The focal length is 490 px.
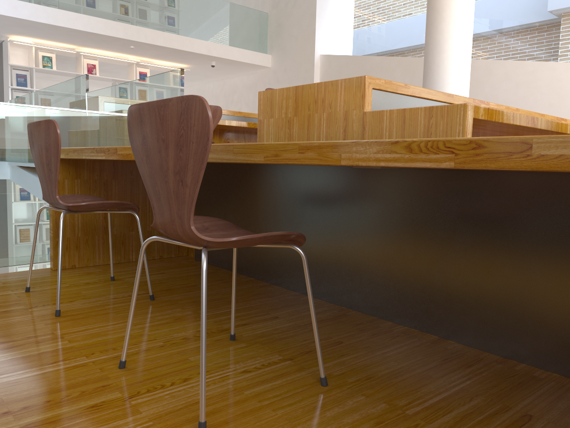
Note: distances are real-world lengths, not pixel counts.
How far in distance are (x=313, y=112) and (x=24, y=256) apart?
5.18 ft

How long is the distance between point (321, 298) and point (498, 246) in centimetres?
80

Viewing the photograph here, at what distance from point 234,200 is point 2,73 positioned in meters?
7.01

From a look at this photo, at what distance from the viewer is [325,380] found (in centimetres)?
125

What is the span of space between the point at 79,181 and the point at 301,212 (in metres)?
1.18

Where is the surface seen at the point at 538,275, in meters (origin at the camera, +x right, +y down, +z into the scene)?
(0.72, 0.17, 1.40)

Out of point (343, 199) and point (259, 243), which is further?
point (343, 199)

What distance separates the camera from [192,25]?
8.06 m

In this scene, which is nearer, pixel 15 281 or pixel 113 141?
pixel 15 281

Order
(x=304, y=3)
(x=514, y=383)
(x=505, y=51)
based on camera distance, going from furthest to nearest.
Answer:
(x=304, y=3) → (x=505, y=51) → (x=514, y=383)

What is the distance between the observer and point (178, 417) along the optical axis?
3.54 ft

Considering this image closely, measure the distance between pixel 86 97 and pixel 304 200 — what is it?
284 centimetres

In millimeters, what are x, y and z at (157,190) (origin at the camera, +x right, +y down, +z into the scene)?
(-302, -56, 1172)

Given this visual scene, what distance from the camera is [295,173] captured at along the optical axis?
2.15m

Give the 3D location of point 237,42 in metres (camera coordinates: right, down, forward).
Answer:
(-0.84, -3.01, 8.66)

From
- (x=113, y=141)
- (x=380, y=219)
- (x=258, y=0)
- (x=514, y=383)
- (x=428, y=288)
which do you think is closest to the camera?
(x=514, y=383)

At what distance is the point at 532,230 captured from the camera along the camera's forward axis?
4.61 feet

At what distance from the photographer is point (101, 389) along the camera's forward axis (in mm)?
1203

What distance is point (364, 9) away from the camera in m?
7.81

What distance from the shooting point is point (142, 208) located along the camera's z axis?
8.99ft

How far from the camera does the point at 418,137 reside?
6.36 feet

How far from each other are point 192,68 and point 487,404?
357 inches

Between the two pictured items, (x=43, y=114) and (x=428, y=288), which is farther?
(x=43, y=114)
